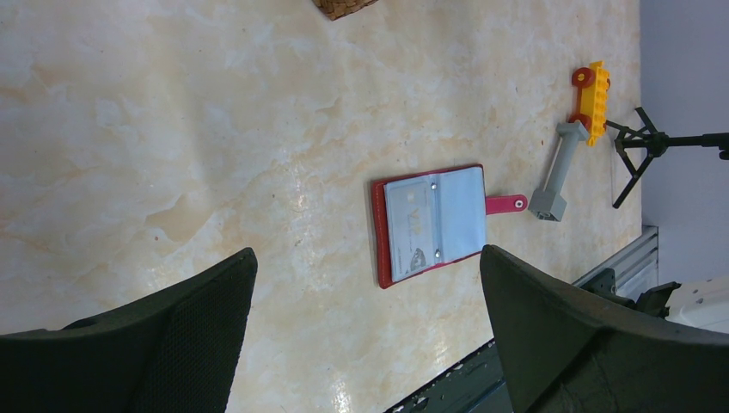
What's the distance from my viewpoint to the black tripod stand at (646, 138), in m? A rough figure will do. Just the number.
0.57

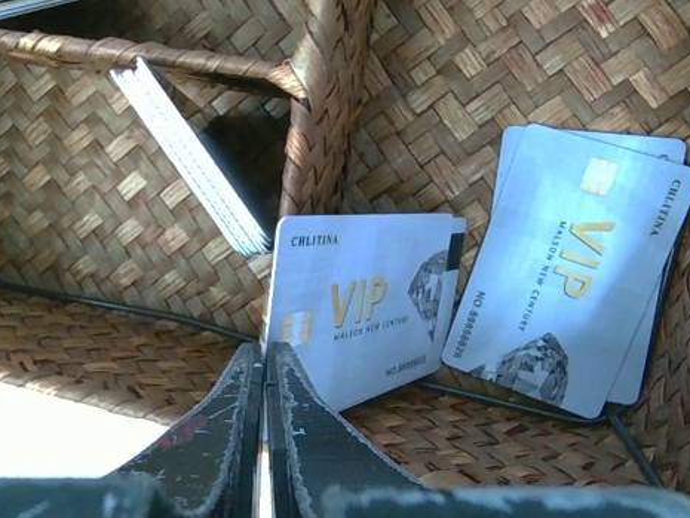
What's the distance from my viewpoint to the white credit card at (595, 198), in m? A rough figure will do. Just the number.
0.21

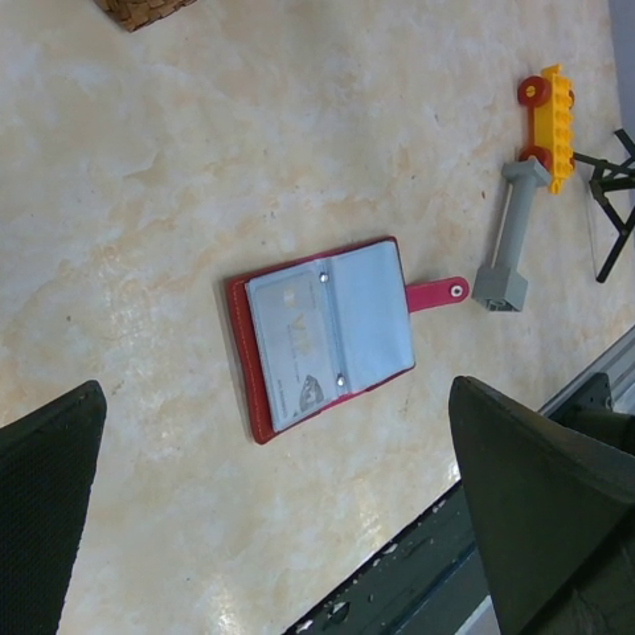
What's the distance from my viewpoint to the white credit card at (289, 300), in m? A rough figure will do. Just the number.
0.36

